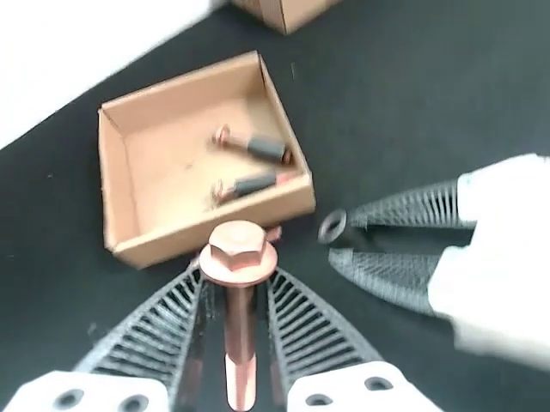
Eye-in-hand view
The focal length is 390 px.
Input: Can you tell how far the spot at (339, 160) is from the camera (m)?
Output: I'd say 0.335 metres.
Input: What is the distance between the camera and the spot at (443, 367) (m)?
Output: Estimated at 0.244 metres.
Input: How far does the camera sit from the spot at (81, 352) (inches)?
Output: I'd say 11.3 inches.
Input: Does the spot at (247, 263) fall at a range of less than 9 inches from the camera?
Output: yes
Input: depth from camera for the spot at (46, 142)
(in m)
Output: That's 0.410 metres.
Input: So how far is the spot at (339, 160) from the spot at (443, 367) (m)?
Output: The distance is about 0.173 metres.
